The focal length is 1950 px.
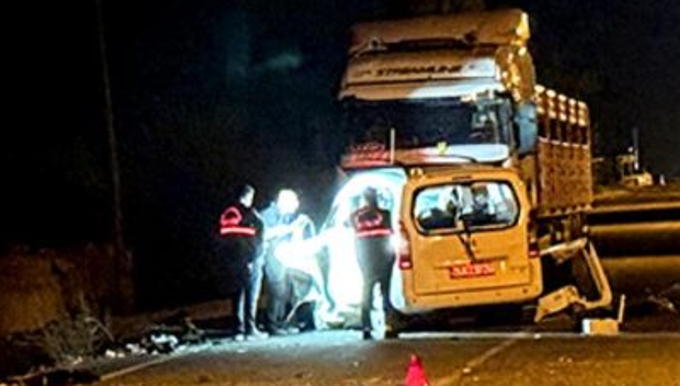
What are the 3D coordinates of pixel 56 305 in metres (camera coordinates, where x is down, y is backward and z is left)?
(1.64, -28.49, 4.13)

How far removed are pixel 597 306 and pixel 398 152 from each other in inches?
165

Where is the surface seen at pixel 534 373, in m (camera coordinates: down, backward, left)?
(1.66, -18.12, -1.80)

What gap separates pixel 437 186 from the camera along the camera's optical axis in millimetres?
22636

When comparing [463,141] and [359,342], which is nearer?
[359,342]

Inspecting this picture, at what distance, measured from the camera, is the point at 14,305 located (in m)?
27.0

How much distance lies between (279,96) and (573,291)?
89.3 ft

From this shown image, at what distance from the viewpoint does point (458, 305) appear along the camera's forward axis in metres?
22.3

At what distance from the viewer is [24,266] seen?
94.0 feet

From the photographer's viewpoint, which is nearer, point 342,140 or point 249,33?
point 342,140

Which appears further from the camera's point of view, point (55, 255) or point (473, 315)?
point (55, 255)

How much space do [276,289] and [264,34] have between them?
27.5 metres

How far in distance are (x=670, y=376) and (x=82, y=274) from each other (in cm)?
1505

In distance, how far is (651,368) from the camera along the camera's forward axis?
1832 cm

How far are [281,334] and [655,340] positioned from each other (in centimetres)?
519

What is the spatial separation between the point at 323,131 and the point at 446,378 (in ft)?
78.9

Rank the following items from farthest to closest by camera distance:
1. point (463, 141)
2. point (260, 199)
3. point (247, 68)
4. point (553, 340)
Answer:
1. point (247, 68)
2. point (260, 199)
3. point (463, 141)
4. point (553, 340)

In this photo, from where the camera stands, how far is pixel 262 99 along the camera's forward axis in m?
49.8

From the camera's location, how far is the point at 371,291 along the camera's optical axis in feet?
73.9

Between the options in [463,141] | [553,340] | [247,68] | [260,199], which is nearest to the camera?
[553,340]

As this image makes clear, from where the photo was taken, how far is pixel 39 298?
2802cm

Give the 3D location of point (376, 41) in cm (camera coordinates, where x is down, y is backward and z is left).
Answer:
(-212, -2738, -51)

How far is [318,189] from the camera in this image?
43738 mm
